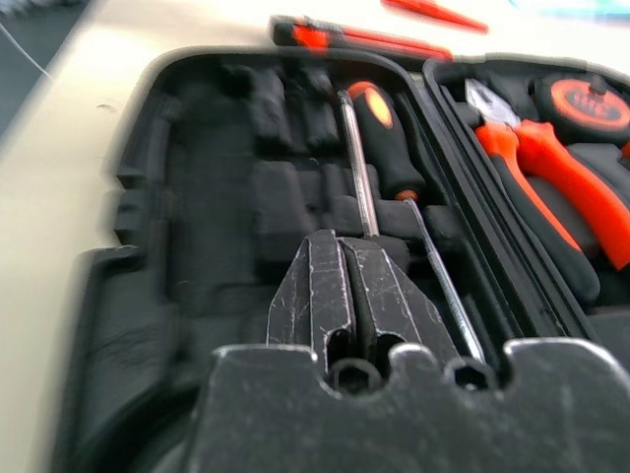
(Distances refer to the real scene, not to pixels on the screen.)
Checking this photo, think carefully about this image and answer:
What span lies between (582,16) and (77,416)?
54.2 centimetres

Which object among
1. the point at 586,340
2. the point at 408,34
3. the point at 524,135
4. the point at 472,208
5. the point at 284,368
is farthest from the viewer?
the point at 408,34

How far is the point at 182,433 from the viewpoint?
0.10m

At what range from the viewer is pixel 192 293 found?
136 mm

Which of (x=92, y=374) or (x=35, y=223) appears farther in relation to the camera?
(x=35, y=223)

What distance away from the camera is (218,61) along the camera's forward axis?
0.706 feet

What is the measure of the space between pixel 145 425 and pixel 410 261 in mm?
102

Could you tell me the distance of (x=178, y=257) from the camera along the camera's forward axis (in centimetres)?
14.6

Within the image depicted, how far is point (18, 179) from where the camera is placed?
18.0 centimetres

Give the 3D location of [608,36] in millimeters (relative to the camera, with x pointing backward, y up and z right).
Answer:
(-381, 193, 291)

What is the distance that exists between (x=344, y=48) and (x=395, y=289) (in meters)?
0.25

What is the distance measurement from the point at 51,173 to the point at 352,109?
0.498 feet

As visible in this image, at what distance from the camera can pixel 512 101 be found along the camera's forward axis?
22.8 cm

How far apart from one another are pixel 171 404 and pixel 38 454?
0.04 meters

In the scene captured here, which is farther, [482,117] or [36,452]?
[482,117]

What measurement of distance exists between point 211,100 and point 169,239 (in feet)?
0.33

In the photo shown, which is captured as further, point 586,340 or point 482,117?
point 482,117

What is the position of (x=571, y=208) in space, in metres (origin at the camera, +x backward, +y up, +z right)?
(-0.176, 0.012, 0.118)

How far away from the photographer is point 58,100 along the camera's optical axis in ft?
0.73

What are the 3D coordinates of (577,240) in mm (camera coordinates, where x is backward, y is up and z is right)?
(-165, -3, 113)

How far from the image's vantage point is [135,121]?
0.552 feet

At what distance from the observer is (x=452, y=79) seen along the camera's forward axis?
0.24 m

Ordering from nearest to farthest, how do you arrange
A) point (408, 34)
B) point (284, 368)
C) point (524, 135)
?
point (284, 368)
point (524, 135)
point (408, 34)
